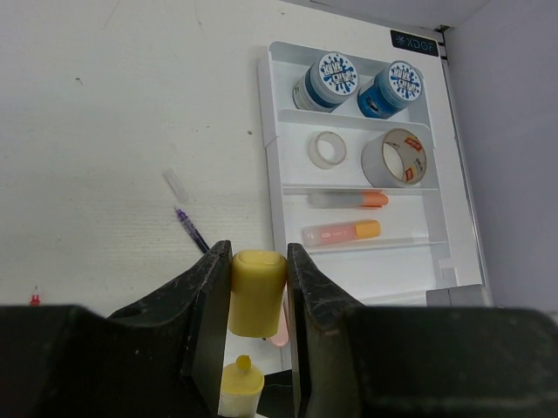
Find the depth of point (61, 79). (Unit: inches) Format: JSON

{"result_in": 14.9}

Checking: how far is point (144, 244) from my camera right now (inches)? Format: JSON

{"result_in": 15.0}

I'd like the distance from the camera to point (78, 281). (Unit: inches) Format: JSON

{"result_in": 13.8}

Between point (514, 180) and point (78, 281), what's the distance (inches)? Format: JSON

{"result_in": 26.0}

Measure the straight-line distance from point (127, 300) to point (358, 204). (Unit: inches) Format: JSON

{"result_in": 12.3}

Compute the depth of point (127, 300) in camera coordinates. (Unit: inches) Format: JSON

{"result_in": 14.3}

